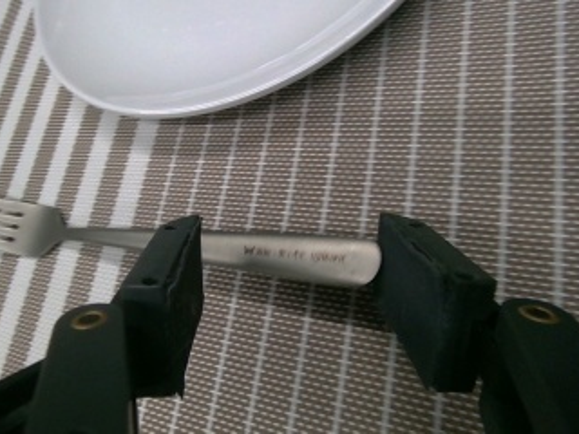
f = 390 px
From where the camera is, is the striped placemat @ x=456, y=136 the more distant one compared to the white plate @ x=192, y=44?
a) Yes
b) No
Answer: b)
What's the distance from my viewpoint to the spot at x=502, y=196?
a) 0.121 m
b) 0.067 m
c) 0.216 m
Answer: a)
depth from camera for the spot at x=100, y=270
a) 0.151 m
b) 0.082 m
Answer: a)
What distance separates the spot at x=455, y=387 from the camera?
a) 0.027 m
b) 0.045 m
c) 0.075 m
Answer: c)
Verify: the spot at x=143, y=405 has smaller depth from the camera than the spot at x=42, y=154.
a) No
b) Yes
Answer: b)
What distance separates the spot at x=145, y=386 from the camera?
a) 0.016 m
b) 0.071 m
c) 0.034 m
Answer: b)
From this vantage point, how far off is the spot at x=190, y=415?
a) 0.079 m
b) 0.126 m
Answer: b)
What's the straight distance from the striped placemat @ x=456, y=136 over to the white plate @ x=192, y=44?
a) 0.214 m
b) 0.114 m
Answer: b)
